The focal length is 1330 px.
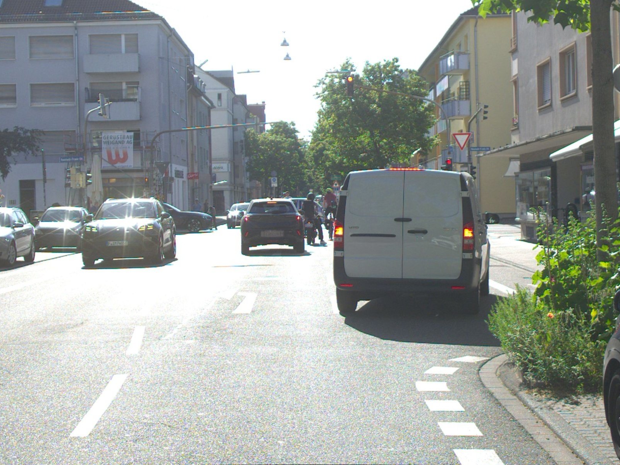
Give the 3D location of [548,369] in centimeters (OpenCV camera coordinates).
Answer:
(191, 109, 1062)

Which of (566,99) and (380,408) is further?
(566,99)

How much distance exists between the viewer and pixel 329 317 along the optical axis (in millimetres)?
17352

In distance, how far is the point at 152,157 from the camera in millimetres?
77824

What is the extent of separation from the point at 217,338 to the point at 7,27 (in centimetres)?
6714

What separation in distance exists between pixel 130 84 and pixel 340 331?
65.2 meters

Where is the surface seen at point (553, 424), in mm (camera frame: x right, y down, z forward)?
(1683, 1322, 9182)

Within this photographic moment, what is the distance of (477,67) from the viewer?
78994 millimetres

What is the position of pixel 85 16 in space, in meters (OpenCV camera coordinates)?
(-13.35, -12.75, 78.99)

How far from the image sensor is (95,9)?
79895 millimetres

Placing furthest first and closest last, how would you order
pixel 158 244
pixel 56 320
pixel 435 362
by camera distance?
pixel 158 244 > pixel 56 320 > pixel 435 362

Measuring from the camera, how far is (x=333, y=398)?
34.5ft

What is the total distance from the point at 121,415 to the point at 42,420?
1.84 ft

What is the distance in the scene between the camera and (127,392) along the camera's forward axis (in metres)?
10.8

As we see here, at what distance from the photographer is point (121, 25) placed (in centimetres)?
7860

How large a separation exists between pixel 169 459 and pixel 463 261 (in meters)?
8.71

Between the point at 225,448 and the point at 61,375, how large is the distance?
4012 millimetres

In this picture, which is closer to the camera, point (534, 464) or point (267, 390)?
point (534, 464)

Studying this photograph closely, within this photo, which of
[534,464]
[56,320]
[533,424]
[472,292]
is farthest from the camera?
[56,320]

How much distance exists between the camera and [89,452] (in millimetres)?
8197

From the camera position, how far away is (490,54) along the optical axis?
78586 millimetres

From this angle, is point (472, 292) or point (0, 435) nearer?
point (0, 435)

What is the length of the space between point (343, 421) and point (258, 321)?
304 inches
